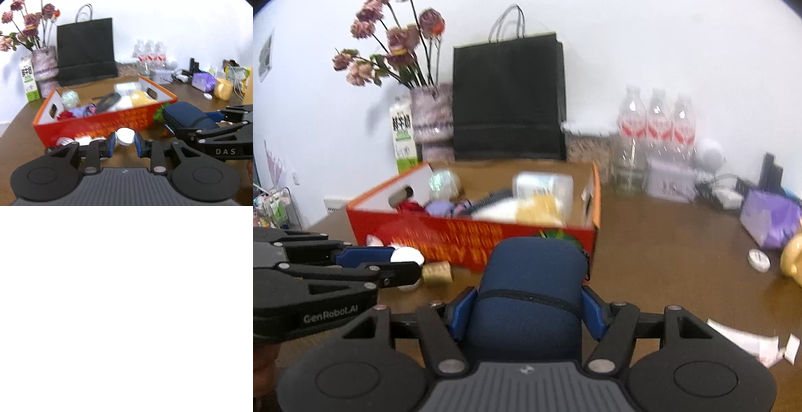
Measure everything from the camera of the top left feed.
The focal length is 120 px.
nearer of the spot at pixel (144,26) and the red cardboard box at (98,124):
the red cardboard box at (98,124)
the white round cap at (125,138)/the spot at pixel (174,34) farther from lens:
the spot at pixel (174,34)
estimated depth of the spot at pixel (205,55):
28.7 in
depth of the spot at pixel (50,167):
2.1 in
measured depth of the spot at pixel (197,74):
19.9 in
